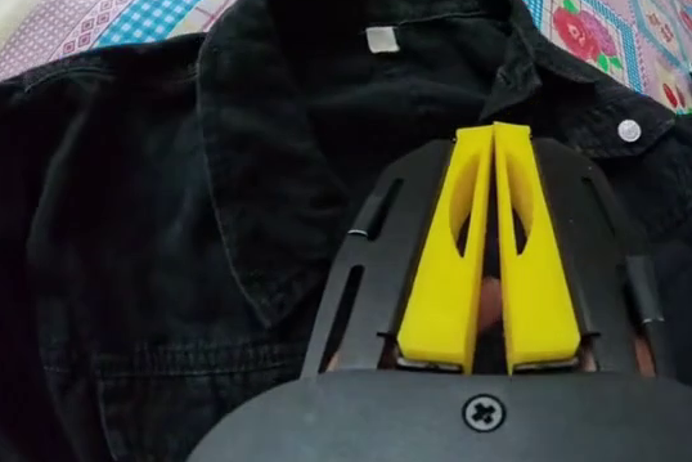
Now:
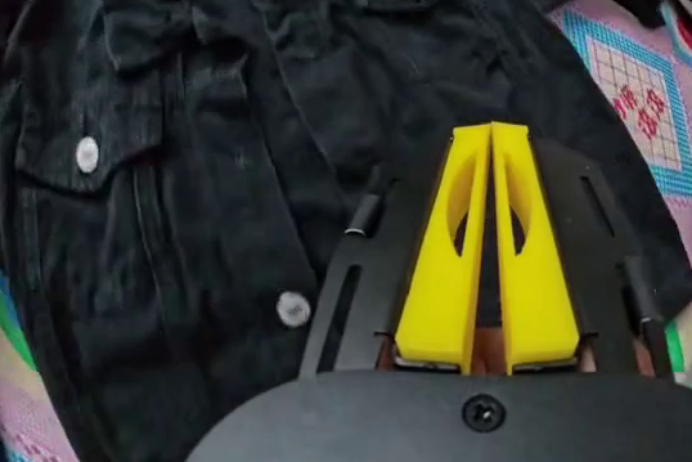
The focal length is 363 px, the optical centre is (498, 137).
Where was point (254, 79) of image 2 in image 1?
hidden
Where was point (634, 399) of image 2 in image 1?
on the gripper
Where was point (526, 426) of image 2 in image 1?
on the gripper
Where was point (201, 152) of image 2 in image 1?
hidden
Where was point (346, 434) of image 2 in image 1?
on the gripper
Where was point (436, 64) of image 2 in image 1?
hidden
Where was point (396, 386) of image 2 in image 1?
on the gripper
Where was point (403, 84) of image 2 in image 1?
hidden
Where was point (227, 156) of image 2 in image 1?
hidden
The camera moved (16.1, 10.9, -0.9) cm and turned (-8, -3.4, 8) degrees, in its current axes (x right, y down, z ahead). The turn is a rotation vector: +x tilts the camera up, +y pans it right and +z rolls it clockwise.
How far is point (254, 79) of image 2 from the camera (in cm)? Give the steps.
Same point in image 1: hidden, so can't triangulate
Depth ≈ 21.0 cm
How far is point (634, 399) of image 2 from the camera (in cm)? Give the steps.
Same point in image 1: it moves with the camera, so can't triangulate
Depth ≈ 4.7 cm
